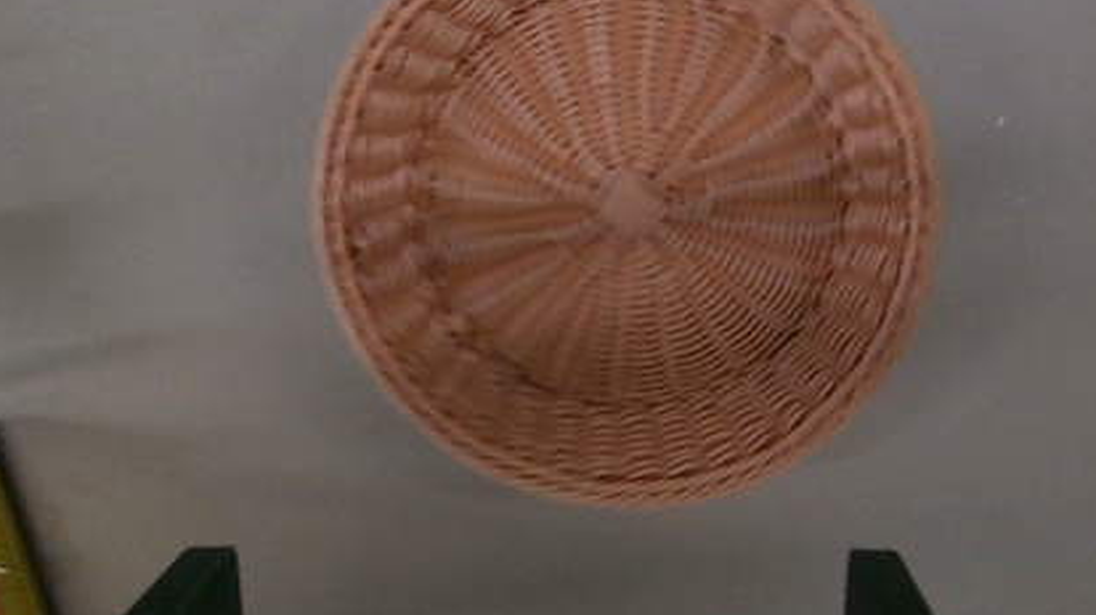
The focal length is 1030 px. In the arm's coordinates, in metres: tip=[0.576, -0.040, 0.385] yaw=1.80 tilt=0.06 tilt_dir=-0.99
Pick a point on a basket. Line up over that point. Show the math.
Basket: pixel (627, 197)
Where the gripper would land: (641, 204)
Gap right in the image ≈ -0.006 m
Gap up in the image ≈ 0.004 m
Image right, in the arm's axes = (cos(yaw), sin(yaw)) = (cos(1.80), sin(1.80)) = (-0.227, 0.974)
Image up, in the arm's axes = (-sin(yaw), cos(yaw)) = (-0.974, -0.227)
Move = gap right * image right + gap up * image up = -0.006 * (-0.227, 0.974) + 0.004 * (-0.974, -0.227) = (-0.003, -0.007) m
New position = tip + move = (0.576, -0.040) + (-0.003, -0.007) = (0.573, -0.047) m
Distance to move = sqrt((-0.003)^2 + (-0.007)^2) = 0.008 m
Already lined up (within 0.02 m)? 0.008 < 0.02, so yes
